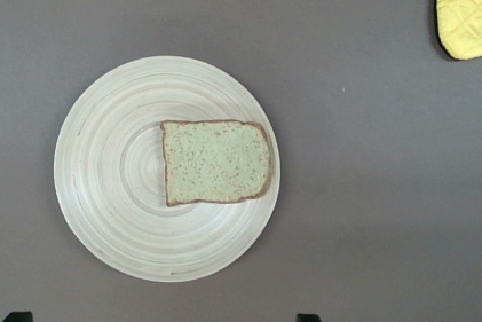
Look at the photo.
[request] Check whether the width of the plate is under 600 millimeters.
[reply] yes
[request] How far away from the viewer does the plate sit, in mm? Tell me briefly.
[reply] Close to 609 millimeters.
